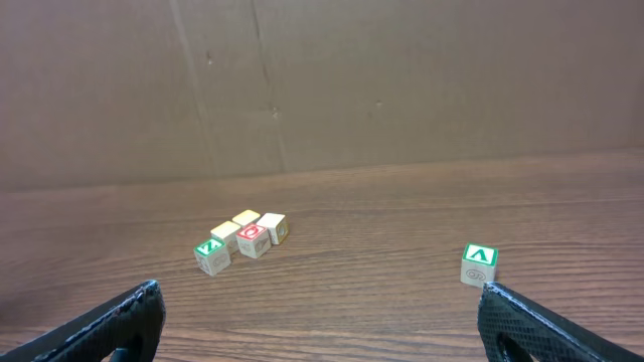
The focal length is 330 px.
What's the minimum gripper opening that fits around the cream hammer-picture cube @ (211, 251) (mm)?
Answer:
Just about 38 millimetres.
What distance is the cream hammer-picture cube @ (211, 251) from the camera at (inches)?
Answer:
15.4 inches or so.
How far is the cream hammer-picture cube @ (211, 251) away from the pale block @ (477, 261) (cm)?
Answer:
It's about 29.3 centimetres.
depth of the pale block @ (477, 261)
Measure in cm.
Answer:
Looks like 31.2 centimetres.
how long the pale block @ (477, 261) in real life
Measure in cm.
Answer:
4.1 centimetres or so.
